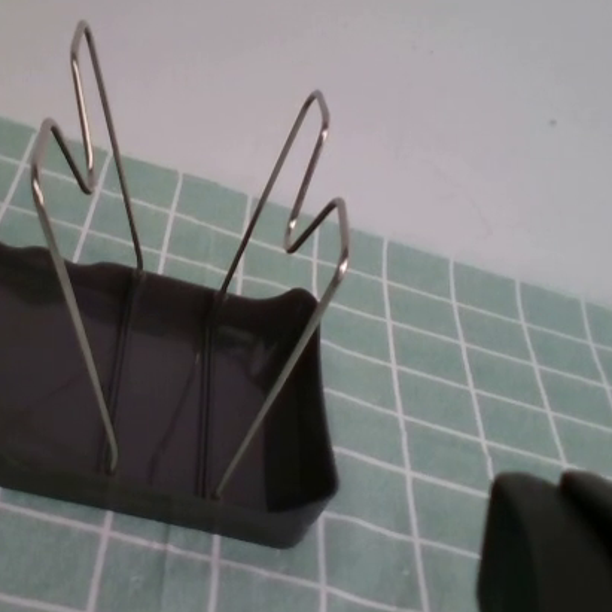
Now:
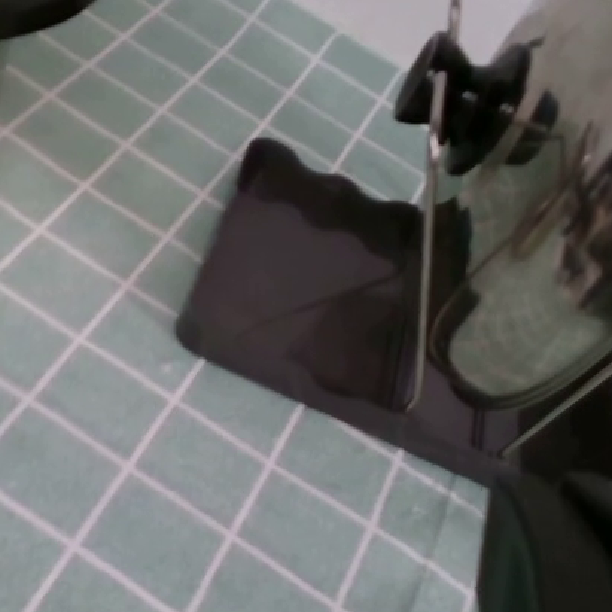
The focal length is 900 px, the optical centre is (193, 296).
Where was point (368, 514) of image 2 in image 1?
[83, 604]
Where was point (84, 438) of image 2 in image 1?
out of view
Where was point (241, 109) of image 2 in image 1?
out of view
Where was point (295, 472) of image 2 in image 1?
out of view
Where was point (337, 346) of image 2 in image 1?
[20, 432]
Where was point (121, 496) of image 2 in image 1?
out of view
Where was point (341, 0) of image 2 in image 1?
out of view
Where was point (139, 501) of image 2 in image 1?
out of view
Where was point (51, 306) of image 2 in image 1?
out of view
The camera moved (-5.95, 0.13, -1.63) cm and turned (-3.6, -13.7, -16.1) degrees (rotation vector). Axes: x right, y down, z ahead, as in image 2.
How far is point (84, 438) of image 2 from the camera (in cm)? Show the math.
Same point in image 1: out of view, so can't triangulate
Estimated depth ≈ 36.1 cm
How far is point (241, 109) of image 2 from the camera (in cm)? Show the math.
Same point in image 1: out of view, so can't triangulate
Estimated depth ≈ 52.5 cm
